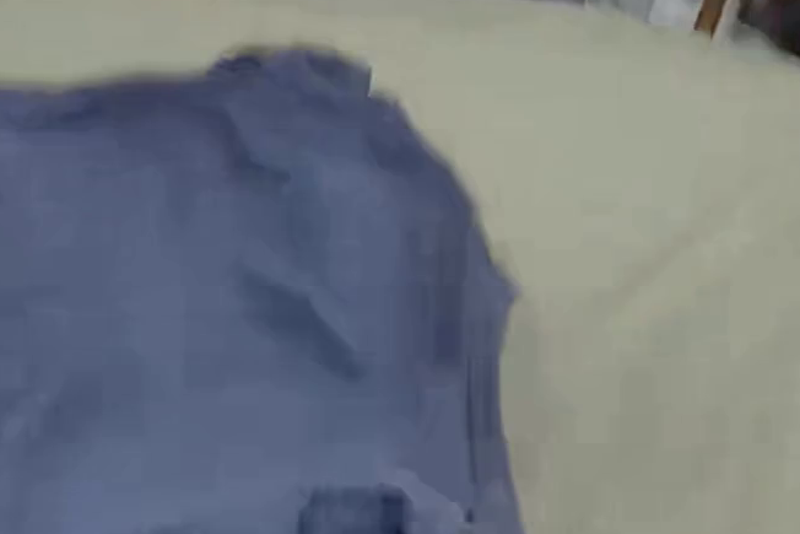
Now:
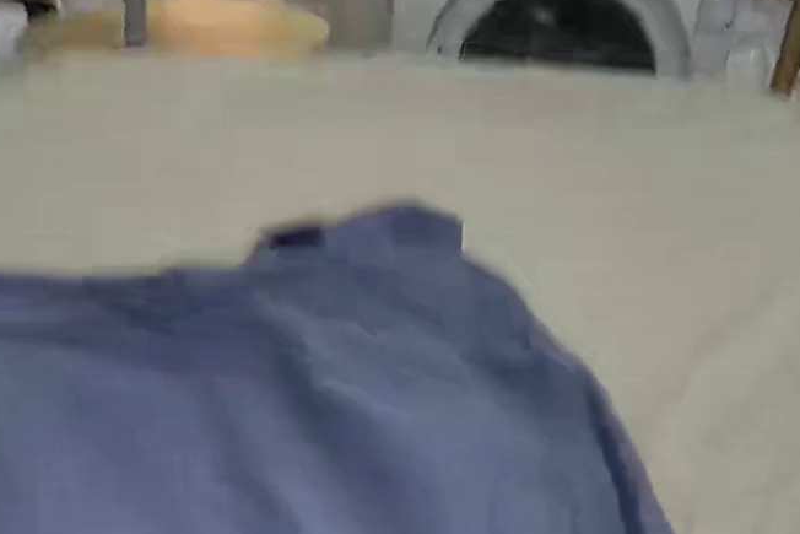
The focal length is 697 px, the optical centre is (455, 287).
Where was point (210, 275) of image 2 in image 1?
[171, 84]
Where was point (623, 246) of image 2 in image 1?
[506, 107]
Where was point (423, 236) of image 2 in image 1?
[337, 71]
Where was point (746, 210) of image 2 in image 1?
[623, 99]
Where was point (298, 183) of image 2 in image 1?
[247, 48]
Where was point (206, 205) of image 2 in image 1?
[170, 58]
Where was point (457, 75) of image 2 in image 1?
out of view
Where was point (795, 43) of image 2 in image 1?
out of view
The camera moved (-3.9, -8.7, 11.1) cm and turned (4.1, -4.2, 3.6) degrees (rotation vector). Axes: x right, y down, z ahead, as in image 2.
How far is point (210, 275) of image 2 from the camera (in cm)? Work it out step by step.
Match in image 1: (171, 84)
Lens distortion: too large to triangulate
Depth by eye: about 34.0 cm
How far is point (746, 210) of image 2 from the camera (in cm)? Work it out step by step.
Match in image 1: (623, 99)
Lens distortion: too large to triangulate
Depth by eye: about 55.1 cm
